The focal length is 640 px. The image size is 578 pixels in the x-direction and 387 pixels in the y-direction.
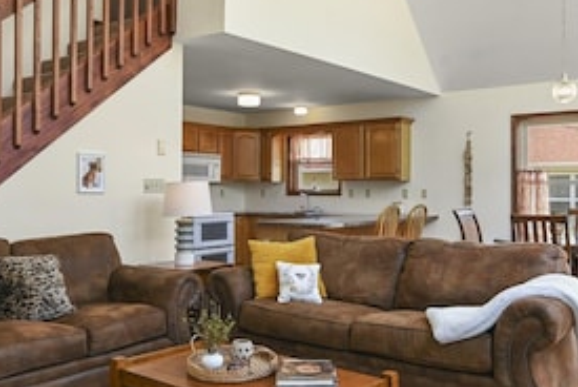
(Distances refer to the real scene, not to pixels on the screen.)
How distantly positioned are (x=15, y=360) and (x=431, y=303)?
2.29 metres

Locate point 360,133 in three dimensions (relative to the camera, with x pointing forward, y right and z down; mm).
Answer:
(8019, 920, -760)

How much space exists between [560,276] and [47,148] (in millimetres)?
3305

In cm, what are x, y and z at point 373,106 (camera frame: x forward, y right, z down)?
(814, 110, -112)

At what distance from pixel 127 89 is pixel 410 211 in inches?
165

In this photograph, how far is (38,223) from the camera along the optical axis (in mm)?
4356

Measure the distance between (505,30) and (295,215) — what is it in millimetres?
3593

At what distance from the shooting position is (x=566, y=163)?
6818 millimetres

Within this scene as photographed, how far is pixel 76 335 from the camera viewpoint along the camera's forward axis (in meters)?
3.42

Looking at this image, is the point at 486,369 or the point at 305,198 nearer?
the point at 486,369

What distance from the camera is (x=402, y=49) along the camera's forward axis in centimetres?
667

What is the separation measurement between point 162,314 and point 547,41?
4738 mm

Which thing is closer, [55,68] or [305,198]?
[55,68]

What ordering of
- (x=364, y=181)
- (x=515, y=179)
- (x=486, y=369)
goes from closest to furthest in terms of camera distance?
(x=486, y=369), (x=515, y=179), (x=364, y=181)

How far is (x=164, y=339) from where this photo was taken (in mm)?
3930

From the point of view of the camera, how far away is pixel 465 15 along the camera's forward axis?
6.42 meters

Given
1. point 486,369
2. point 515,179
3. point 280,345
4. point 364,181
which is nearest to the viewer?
point 486,369

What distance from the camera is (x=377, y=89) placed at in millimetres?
7111

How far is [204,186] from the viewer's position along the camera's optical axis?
187 inches

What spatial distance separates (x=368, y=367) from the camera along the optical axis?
3516 millimetres

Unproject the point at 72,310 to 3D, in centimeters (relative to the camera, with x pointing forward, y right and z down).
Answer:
(378, -124, 67)

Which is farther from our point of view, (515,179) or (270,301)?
(515,179)

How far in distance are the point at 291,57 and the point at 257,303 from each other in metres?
2.29
